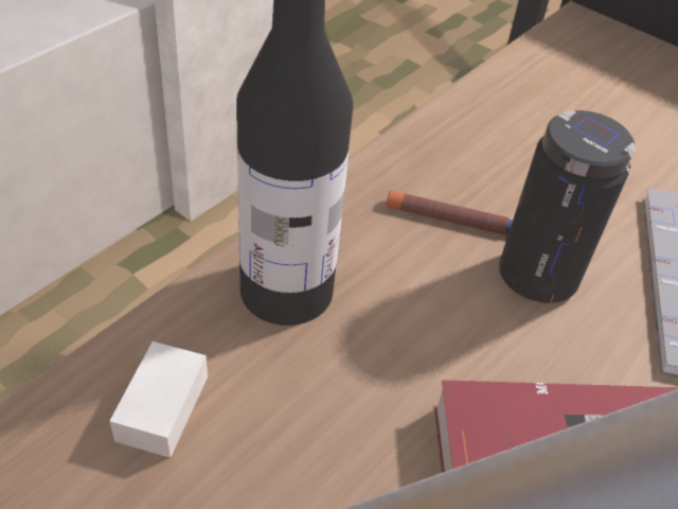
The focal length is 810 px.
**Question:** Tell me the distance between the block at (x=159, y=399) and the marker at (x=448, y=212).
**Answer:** 12.1in

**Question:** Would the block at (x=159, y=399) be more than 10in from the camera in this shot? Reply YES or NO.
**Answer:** YES

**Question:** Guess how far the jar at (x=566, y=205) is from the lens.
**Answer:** 23.0in

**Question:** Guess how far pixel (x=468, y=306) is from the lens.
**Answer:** 25.9in

